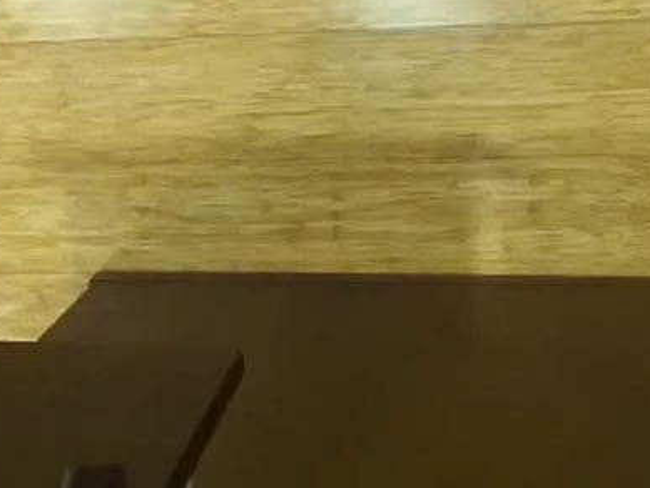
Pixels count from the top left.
The range from the camera to the point at (527, 360) is 114.9 centimeters.
Relative to the camera, the point at (144, 318) sits at a depth of 129.3 centimeters.
Measured in 3D, the distance from the point at (144, 318) to the point at (353, 428) is 35.5 centimeters.
The estimated distance from the point at (106, 27) to the point at (96, 458) is 90.9 centimeters.
Of the point at (308, 385) and the point at (431, 174), the camera is closer to the point at (308, 385).
